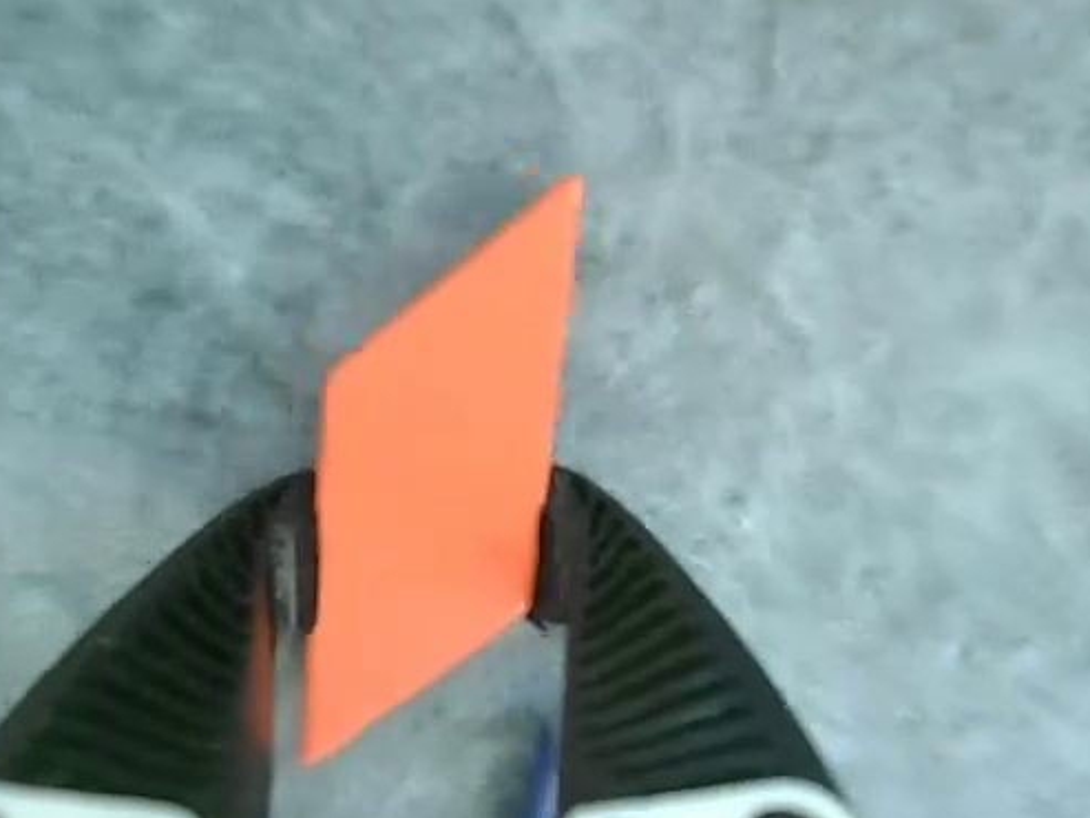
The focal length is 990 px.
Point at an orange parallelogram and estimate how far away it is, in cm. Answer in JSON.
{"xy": [441, 410], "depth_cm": 10.5}
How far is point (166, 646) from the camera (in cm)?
9.1
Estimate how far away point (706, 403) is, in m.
0.117
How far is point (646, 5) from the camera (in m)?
0.105
